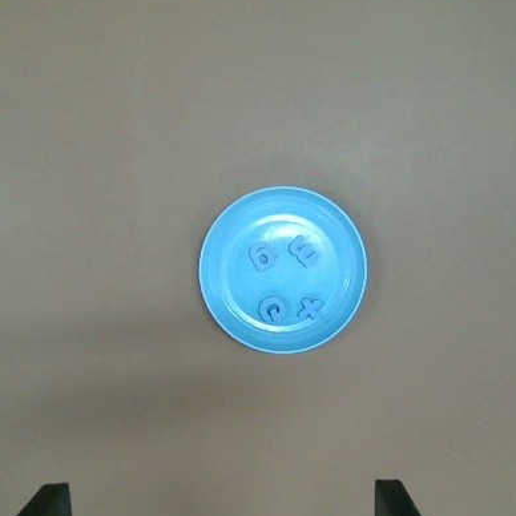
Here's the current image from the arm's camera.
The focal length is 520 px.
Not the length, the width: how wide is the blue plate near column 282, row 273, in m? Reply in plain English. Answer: The true width of the blue plate near column 282, row 273 is 0.196 m.
